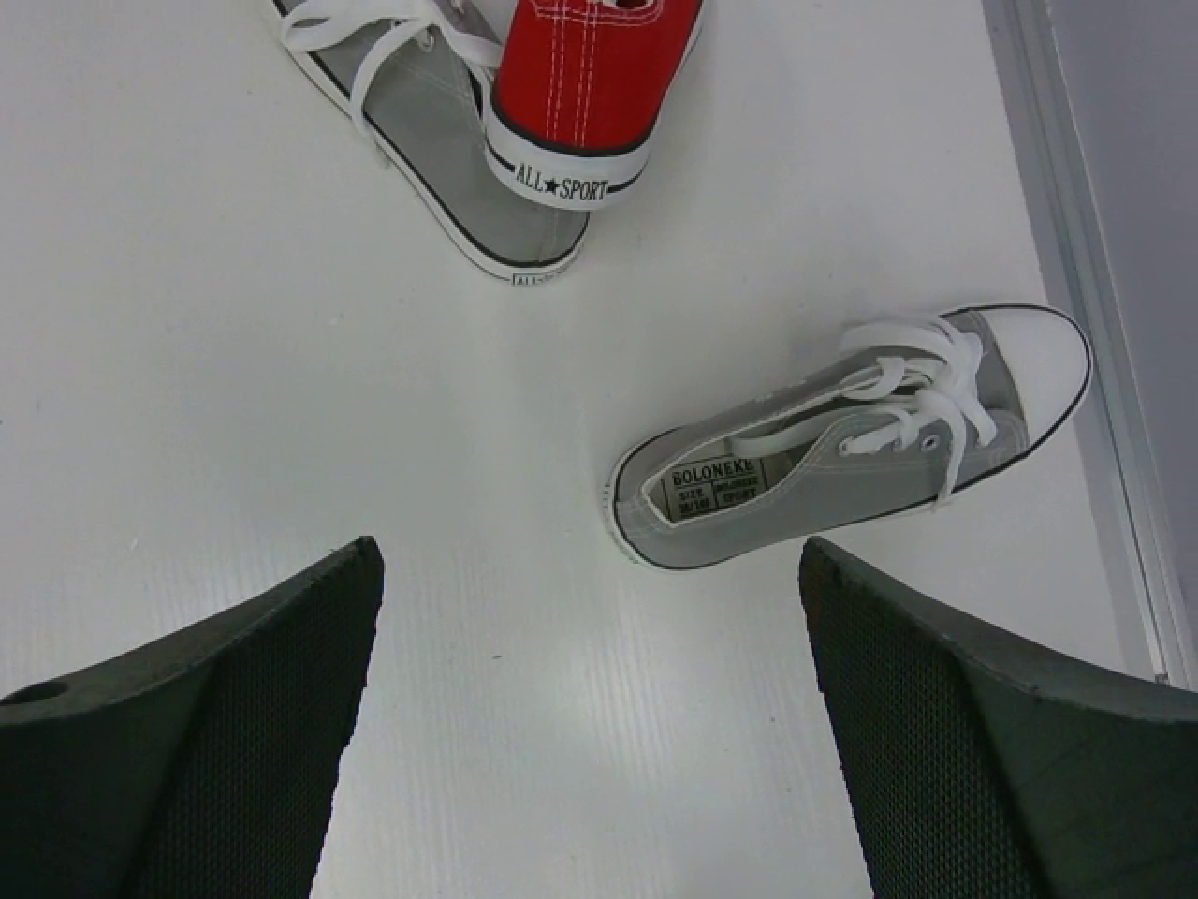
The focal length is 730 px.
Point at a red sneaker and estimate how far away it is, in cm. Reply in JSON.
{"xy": [590, 75], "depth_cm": 24.1}
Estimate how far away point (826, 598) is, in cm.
13.0
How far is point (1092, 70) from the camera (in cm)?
44.9
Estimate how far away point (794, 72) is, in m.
0.401
